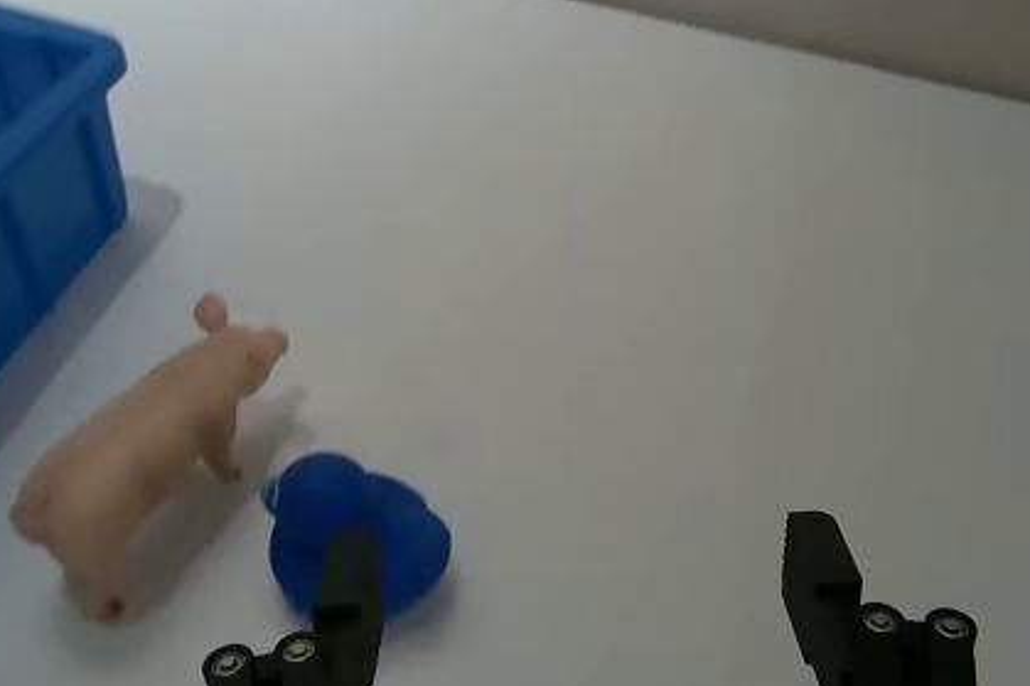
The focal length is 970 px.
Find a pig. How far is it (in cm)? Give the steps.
Location: (92, 492)
Endpoints: (59, 563), (255, 330)
Apparent span = √((255 − 59)² + (563 − 330)²) = 304 px
Real span ≈ 8.3 cm
Distance = focal length × real span ÷ apparent span = 970 × 8.3 ÷ 304 = 26.5 cm
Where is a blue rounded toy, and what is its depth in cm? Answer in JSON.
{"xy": [325, 492], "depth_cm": 26.3}
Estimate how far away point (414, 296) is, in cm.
37.7
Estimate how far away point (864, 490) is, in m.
0.334
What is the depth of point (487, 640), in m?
0.279
